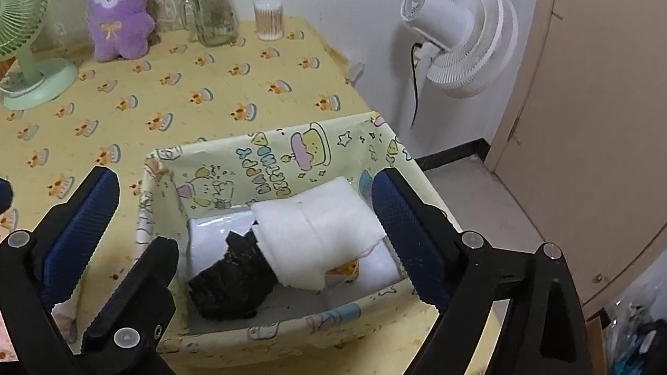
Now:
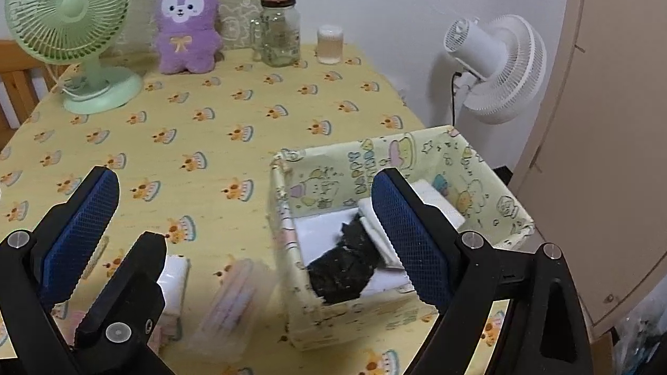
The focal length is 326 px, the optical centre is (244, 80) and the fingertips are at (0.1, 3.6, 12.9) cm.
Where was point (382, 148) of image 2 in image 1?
[281, 143]
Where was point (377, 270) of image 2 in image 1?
[275, 287]
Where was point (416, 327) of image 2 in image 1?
[325, 354]
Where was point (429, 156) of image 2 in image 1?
[350, 150]
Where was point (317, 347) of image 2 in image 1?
[203, 367]
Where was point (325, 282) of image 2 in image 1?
[208, 298]
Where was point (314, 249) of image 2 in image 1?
[208, 257]
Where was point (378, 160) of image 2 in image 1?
[278, 156]
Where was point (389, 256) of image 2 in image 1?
[282, 273]
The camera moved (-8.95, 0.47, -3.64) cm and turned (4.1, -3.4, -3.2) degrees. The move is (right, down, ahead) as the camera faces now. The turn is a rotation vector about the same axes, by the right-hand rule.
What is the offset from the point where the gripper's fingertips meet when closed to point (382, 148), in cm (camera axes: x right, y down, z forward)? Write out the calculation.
Same point in image 1: (281, 143)
Lens distortion: too large to triangulate
Depth by eye ~ 28.3 cm
Right of the camera ~ 13.0 cm
Down from the camera ~ 6.4 cm
Offset = (right, down, depth) - fingertips = (13.0, 6.4, 28.3) - (0.1, 3.6, 12.9) = (12.9, 2.8, 15.4) cm
Between the fingers? no
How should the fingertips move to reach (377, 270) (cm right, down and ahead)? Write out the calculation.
Same point in image 1: (275, 287)
Lens distortion: too large to triangulate
Depth by eye ~ 24.5 cm
Right of the camera ~ 12.2 cm
Down from the camera ~ 17.5 cm
Offset = (right, down, depth) - fingertips = (12.2, 17.5, 24.5) - (0.1, 3.6, 12.9) = (12.1, 13.9, 11.6) cm
Between the fingers? no
